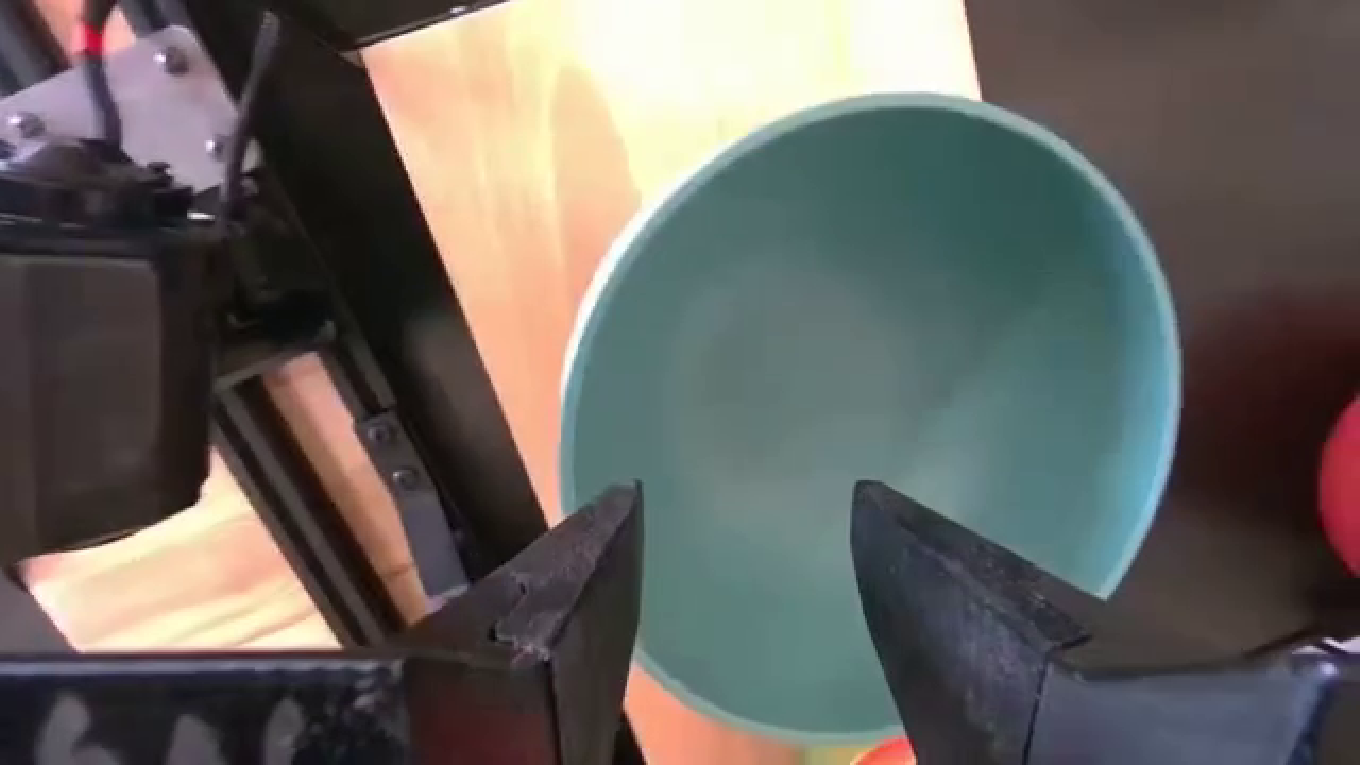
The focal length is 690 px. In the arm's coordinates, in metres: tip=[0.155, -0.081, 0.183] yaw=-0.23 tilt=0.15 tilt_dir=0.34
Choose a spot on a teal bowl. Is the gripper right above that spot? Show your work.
Teal bowl: pixel (876, 309)
Spot straight below the gripper: (672, 352)
Error right in the picture: about 0.069 m
Error up in the picture: about 0.012 m
Picture right, in the arm's axes = (cos(yaw), sin(yaw)) = (cos(-0.23), sin(-0.23)) = (0.974, -0.228)
Picture up, in the arm's axes = (-sin(yaw), cos(yaw)) = (0.228, 0.974)
Move = error right * picture right + error up * picture up = 0.069 * (0.974, -0.228) + 0.012 * (0.228, 0.974) = (0.070, -0.004) m
Target = tip + move = (0.155, -0.081) + (0.070, -0.004) = (0.225, -0.085) m
Distance to move = sqrt(0.070^2 + (-0.004)^2) = 0.070 m
Lined up (within 0.02 m)? 0.070 >= 0.02, so no
